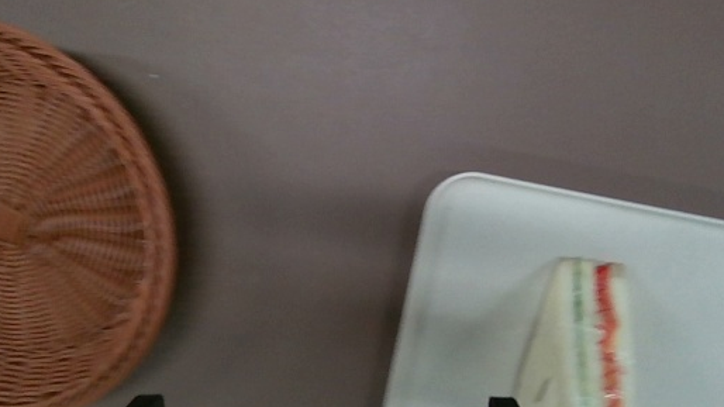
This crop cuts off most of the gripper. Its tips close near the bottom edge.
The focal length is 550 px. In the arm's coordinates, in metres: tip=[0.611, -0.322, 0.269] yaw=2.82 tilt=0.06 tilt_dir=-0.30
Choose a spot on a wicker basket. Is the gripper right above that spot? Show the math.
Wicker basket: pixel (47, 249)
Spot straight below the gripper: (374, 239)
Gap right in the image ≈ -0.257 m
Gap up in the image ≈ -0.008 m
Image right, in the arm's axes = (cos(yaw), sin(yaw)) = (cos(2.82), sin(2.82)) = (-0.949, 0.316)
Image up, in the arm's axes = (-sin(yaw), cos(yaw)) = (-0.316, -0.949)
Move = gap right × image right + gap up × image up = -0.257 × (-0.949, 0.316) + (-0.008) × (-0.316, -0.949) = (0.246, -0.074) m
Target = tip + move = (0.611, -0.322) + (0.246, -0.074) = (0.857, -0.396) m
Length of the move = √(0.246² + (-0.074)²) = 0.257 m
Lined up (within 0.02 m)? 0.257 ≥ 0.02, so no
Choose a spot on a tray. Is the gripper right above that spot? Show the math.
Tray: pixel (723, 290)
Spot straight below the gripper: (374, 239)
Gap right in the image ≈ 0.267 m
Gap up in the image ≈ -0.040 m
Image right, in the arm's axes = (cos(yaw), sin(yaw)) = (cos(2.82), sin(2.82)) = (-0.949, 0.316)
Image up, in the arm's axes = (-sin(yaw), cos(yaw)) = (-0.316, -0.949)
Move = gap right × image right + gap up × image up = 0.267 × (-0.949, 0.316) + (-0.040) × (-0.316, -0.949) = (-0.241, 0.122) m
Target = tip + move = (0.611, -0.322) + (-0.241, 0.122) = (0.370, -0.200) m
Length of the move = √((-0.241)² + 0.122²) = 0.270 m
Lined up (within 0.02 m)? 0.270 ≥ 0.02, so no
